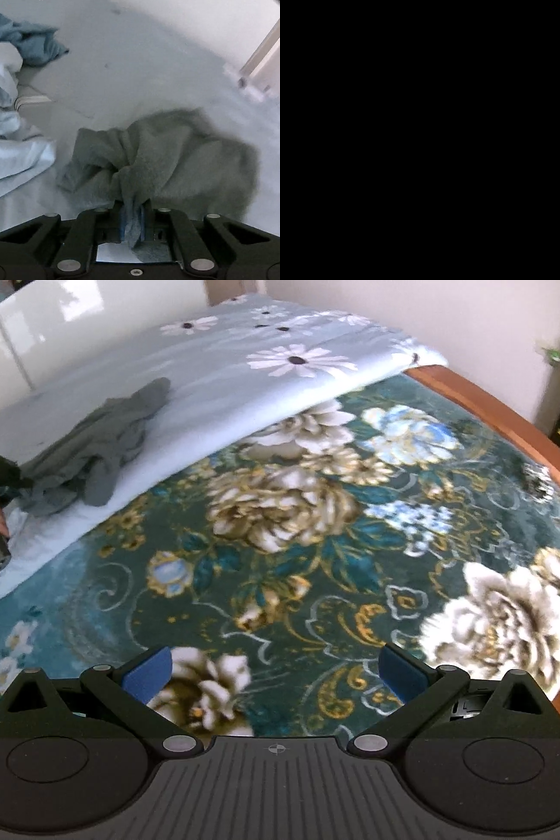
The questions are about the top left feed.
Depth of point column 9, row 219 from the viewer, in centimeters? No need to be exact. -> 19 cm
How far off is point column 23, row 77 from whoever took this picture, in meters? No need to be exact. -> 0.33 m
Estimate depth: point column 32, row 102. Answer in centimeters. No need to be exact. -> 31 cm
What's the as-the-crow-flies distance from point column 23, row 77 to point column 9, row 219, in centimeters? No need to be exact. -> 24 cm
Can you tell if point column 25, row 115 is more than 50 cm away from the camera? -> Nope
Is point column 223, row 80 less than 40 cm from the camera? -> Nope
